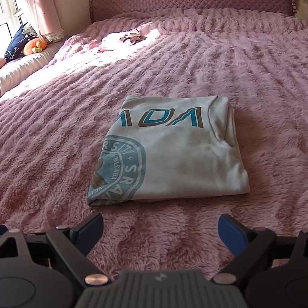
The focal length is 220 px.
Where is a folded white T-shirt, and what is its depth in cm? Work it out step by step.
Pixel: (170, 149)
Opposite edges: (100, 151), (237, 140)
Apparent size = √((237 - 100)² + (151 - 140)²) = 137 px
Real size ≈ 25.9 cm
Depth = focal length × real size / apparent size = 220 × 25.9 / 137 = 41.6 cm
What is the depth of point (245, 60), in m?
0.760
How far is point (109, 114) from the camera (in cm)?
57.2
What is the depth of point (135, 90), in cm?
66.8
